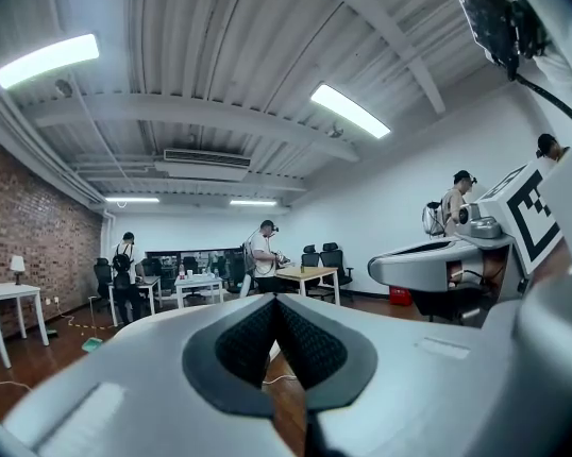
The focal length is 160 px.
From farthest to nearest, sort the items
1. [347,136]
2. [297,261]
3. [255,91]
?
[297,261] → [347,136] → [255,91]

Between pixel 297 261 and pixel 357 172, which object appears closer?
pixel 357 172

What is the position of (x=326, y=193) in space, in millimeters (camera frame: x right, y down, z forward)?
(994, -827, 3749)

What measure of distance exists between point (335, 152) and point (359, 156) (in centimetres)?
68.0

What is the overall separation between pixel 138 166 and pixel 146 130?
72.8cm

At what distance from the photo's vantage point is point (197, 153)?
2.087m

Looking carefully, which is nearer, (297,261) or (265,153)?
(265,153)

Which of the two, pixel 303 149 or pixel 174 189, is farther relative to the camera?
pixel 174 189

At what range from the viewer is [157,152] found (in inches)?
82.19

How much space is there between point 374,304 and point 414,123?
306.5 cm

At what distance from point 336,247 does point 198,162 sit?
3.207m

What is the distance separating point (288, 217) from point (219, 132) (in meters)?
3.501

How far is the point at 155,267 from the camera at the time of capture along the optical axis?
357.9 centimetres

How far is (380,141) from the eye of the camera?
7.981 feet

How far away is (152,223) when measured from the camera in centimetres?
359.5

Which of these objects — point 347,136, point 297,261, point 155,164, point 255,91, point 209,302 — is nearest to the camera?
point 255,91

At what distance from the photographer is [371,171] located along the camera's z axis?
2727 millimetres

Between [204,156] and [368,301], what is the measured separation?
3780mm

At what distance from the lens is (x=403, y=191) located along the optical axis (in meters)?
2.297

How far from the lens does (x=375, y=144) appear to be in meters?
2.503

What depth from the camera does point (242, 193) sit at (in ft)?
15.580

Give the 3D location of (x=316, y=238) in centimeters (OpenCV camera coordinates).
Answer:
(79.7, 26.9, 418.4)

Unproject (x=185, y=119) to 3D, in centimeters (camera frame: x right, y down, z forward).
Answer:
(-111.7, -121.2, 135.4)
